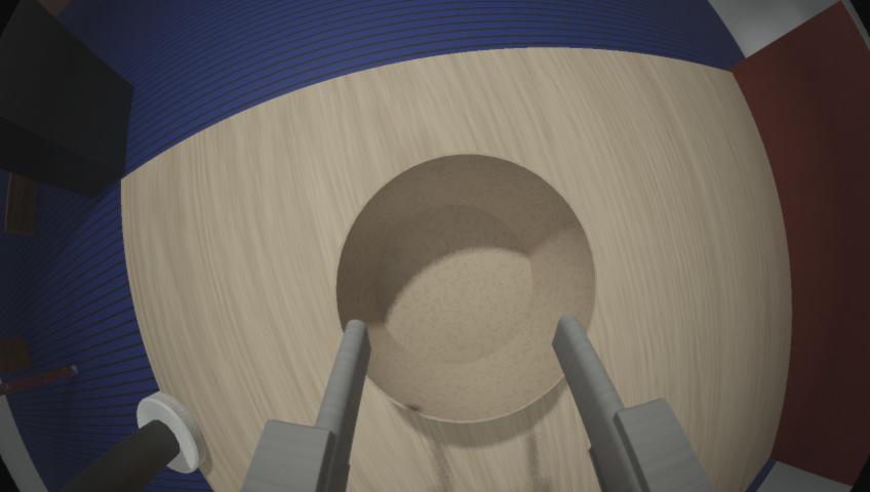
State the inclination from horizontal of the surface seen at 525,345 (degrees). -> 70°
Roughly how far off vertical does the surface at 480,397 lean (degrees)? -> 14°
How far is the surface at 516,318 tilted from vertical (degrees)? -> 90°
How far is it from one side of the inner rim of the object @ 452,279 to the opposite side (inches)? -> 7 inches
